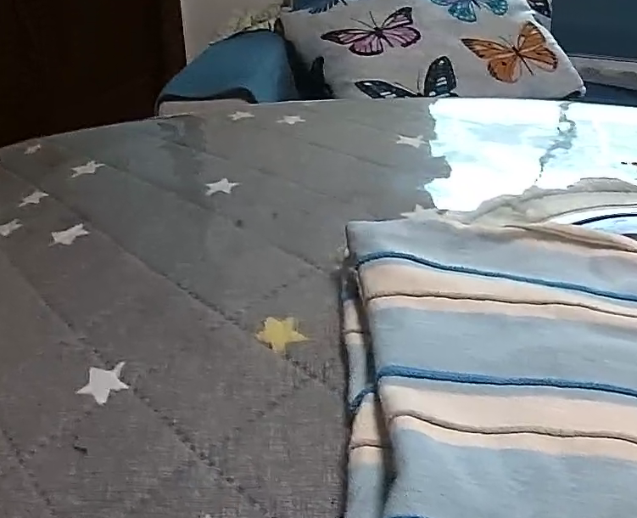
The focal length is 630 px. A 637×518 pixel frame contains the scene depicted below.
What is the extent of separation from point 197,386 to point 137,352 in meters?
0.040

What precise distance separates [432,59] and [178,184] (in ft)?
3.714

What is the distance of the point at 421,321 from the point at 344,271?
0.077 m

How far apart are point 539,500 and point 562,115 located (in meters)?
0.406

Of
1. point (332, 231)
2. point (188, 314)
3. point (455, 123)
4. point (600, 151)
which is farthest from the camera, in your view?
point (455, 123)

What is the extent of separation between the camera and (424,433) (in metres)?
0.181

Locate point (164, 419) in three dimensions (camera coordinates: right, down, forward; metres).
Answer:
(-0.057, 0.056, 0.222)

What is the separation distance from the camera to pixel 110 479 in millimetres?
199

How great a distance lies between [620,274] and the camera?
10.32 inches

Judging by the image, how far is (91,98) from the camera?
2177 millimetres

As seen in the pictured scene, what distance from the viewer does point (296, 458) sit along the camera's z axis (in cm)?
20.0

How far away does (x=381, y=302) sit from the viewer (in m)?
0.238

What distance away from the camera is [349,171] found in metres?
0.402

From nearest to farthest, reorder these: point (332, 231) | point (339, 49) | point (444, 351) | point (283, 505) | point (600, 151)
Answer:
point (283, 505), point (444, 351), point (332, 231), point (600, 151), point (339, 49)

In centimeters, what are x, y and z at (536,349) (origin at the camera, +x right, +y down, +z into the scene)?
(7.8, 3.1, 21.4)

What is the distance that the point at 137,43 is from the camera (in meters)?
2.073

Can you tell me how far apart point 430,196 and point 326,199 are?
6.0 cm

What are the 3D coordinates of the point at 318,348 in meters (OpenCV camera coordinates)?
(0.000, 0.035, 0.249)

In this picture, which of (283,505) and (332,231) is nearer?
(283,505)

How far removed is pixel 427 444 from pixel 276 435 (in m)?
0.058

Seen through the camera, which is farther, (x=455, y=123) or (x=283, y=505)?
(x=455, y=123)

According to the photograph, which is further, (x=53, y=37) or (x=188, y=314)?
(x=53, y=37)

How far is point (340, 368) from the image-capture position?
9.29 inches
